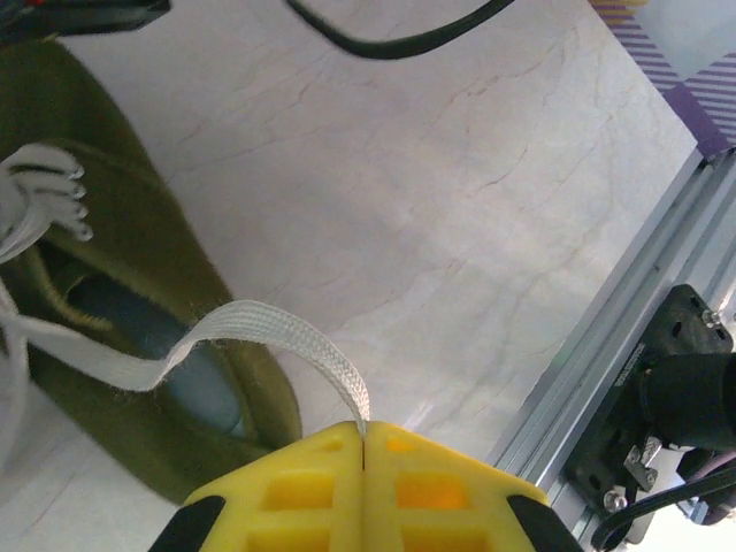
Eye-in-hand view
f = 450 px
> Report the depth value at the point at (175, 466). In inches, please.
Roughly 7.3 in
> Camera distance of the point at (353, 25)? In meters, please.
Roughly 0.312 m
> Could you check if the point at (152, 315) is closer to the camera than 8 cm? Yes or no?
No
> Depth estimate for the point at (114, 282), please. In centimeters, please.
Roughly 17.5 cm
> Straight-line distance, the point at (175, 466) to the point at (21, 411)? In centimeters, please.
Roughly 7.5 cm
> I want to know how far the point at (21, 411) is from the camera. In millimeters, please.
Roughly 195 mm
